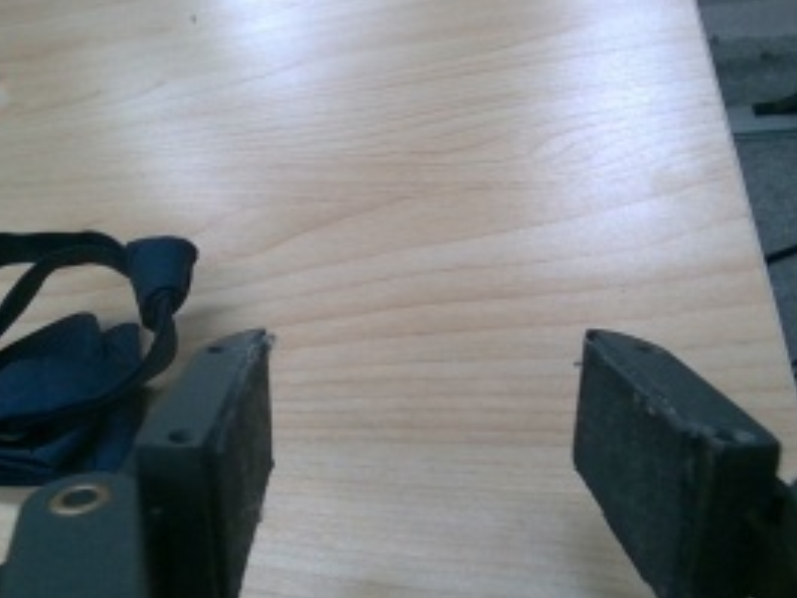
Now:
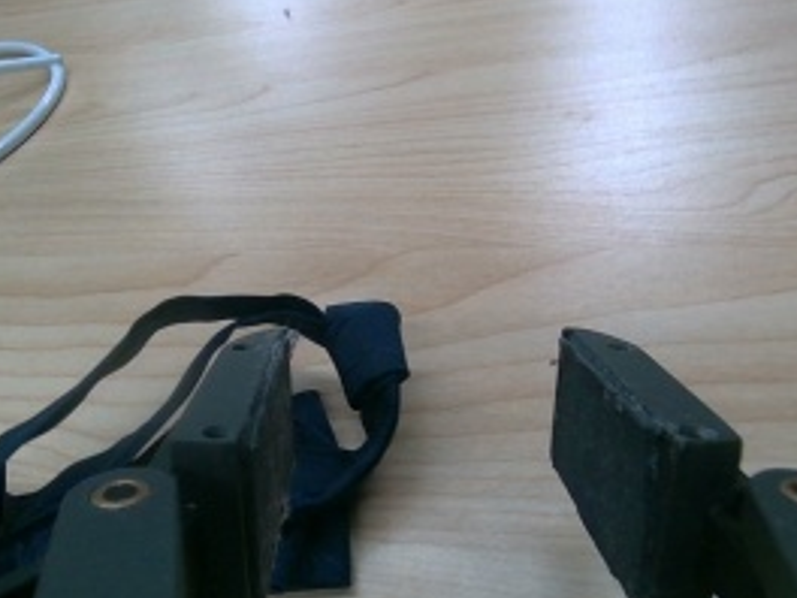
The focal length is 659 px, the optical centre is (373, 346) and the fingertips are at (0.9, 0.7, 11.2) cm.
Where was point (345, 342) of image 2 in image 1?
[134, 267]
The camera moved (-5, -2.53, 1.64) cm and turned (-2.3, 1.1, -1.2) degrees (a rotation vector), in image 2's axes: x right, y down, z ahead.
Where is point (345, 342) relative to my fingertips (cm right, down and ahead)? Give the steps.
In image 1: (134, 267)
Lens distortion: small
Corrected for the turn = (134, 267) rotated by (2.3, -1.1, 1.2) degrees = (120, 234)
Disparity in x = 120 - 345 = -225 px
Pixels from centre = 120 - 373 = -253 px
Depth = (focal length * move right - pixels from centre * move ahead) / disparity = (659 * (-5) - (-253) * 1.64) / (-225) = (-3295 - (-414.92)) / (-225) = -2880.08 / (-225) = 12.8 cm
Right of the camera = (x - centre x) * depth / focal length = (345 - 373) * 12.8 / 659 = -0.5 cm
Down from the camera = (y - centre y) * depth / focal length = (342 - 346) * 12.8 / 659 = -0.1 cm
From the fingertips = (right, down, depth) - fingertips = (-0.5, -0.1, 12.8) - (0.9, 0.7, 11.2) = (-1.4, -0.8, 1.6) cm
Would closing now pinch that exact spot? no
